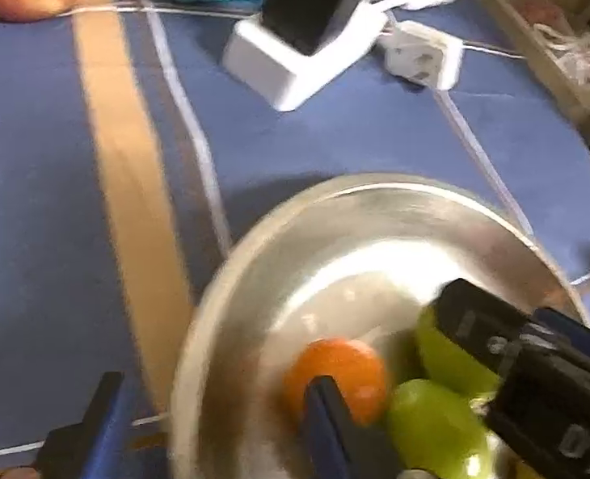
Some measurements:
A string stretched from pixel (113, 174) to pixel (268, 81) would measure 4 inches.
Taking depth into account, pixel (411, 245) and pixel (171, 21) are 7 inches apart.
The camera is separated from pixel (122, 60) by 9 inches.
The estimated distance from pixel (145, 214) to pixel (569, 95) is 19 inches.
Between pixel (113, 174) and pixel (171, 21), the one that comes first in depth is pixel (113, 174).
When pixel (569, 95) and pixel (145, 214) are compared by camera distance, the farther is pixel (569, 95).
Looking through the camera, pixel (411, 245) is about 9 inches away.
